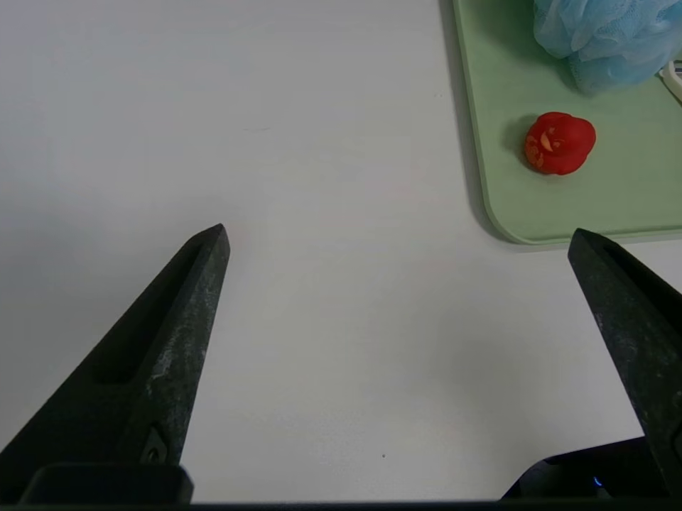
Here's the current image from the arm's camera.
1. Looking at this photo, is the spot at column 4, row 137 farther from the camera than the spot at column 501, row 94?
nope
2. I'd like to know the distance between the spot at column 641, row 118 and the spot at column 4, row 137.
roughly 447 mm
3. Please give distance of the spot at column 622, row 389 from the spot at column 65, row 418.
Just about 351 mm.
4. Given the spot at column 253, row 128 and the spot at column 641, row 118, return the one closer to the camera.
The spot at column 253, row 128.
5. Tell me the distance between the spot at column 433, row 113 and the spot at column 501, row 94.
It's about 58 mm.
6. How far from the camera would you say the spot at column 433, row 113 is?
The depth is 326 mm.
